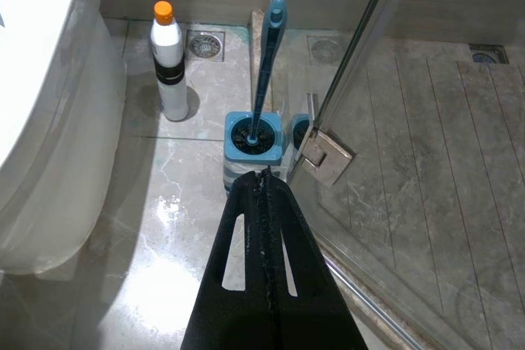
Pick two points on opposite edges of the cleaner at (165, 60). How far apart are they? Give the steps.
Actual span ~ 5.4 cm
Edge pixels: (154, 62), (183, 59)
Apparent span = sqrt((183 - 154)**2 + (62 - 59)**2) = 29 px
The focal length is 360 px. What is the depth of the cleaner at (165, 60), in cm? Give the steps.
Distance = focal length * actual span / apparent span = 360 * 5.4 / 29 = 67.0 cm
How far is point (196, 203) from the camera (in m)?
0.77
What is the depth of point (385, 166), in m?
0.42
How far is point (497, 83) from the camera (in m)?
0.31
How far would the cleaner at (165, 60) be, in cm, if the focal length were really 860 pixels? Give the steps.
Distance = focal length * actual span / apparent span = 860 * 5.4 / 29 = 160.1 cm
